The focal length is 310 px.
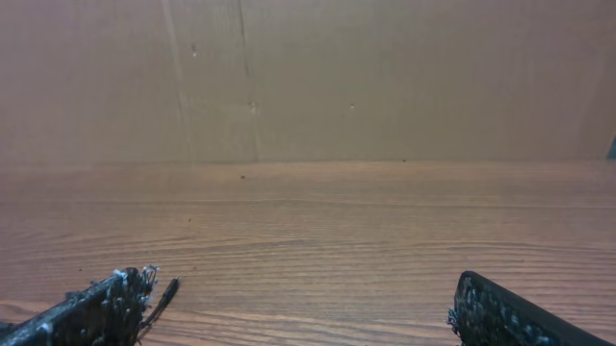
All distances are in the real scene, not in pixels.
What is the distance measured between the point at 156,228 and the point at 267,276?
206mm

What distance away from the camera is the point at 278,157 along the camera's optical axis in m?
0.651

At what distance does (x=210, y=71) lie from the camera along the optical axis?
595mm

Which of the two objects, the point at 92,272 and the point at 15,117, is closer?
the point at 92,272

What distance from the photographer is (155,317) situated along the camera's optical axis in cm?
31.3

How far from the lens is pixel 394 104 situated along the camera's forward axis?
22.82 inches

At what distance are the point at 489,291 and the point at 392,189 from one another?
44.7 centimetres

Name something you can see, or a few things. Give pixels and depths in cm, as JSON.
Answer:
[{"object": "brown cardboard wall", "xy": [386, 66], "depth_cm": 55.4}]

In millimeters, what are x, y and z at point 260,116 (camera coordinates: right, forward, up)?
(-89, 620, 109)

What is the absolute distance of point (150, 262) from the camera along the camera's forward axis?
15.28 inches

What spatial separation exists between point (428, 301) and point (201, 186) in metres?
0.419

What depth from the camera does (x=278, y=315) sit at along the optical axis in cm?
30.7

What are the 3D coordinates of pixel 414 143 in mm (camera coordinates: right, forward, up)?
(212, 606, 54)

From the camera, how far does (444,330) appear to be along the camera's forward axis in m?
0.280

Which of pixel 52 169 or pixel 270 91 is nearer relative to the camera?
pixel 270 91

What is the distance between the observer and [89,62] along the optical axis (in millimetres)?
614

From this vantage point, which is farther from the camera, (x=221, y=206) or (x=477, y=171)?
(x=477, y=171)

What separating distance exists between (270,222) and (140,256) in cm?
17.5
